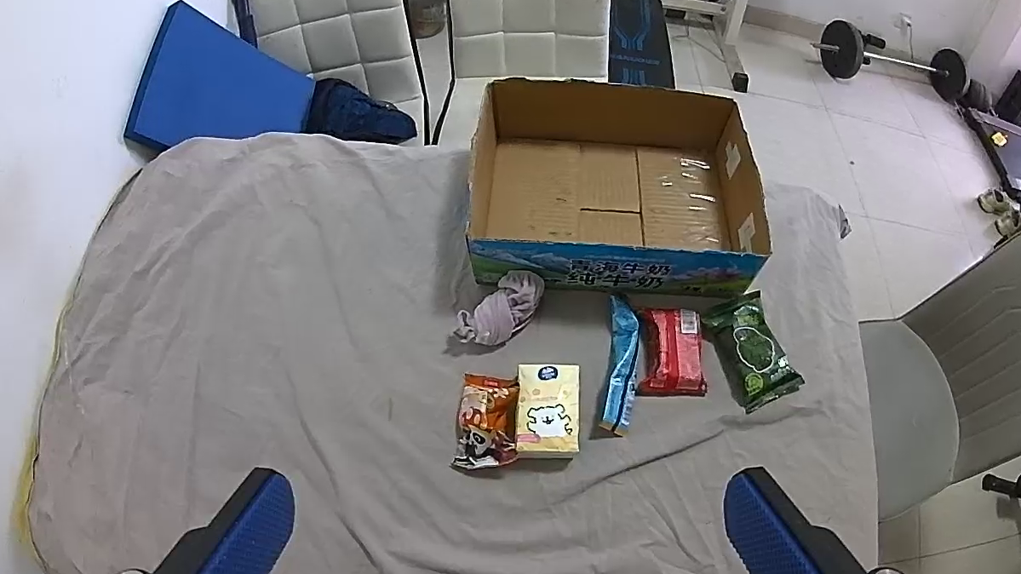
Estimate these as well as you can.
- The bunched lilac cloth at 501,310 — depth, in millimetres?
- Approx. 555 mm.
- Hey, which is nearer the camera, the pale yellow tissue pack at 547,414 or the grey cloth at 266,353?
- The pale yellow tissue pack.
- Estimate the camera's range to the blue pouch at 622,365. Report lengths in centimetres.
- Approx. 53.6 cm.
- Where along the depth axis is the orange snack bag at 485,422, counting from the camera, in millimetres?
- Approx. 504 mm.
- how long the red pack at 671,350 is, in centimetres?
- Approx. 9.7 cm.
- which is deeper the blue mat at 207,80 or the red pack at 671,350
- The blue mat.
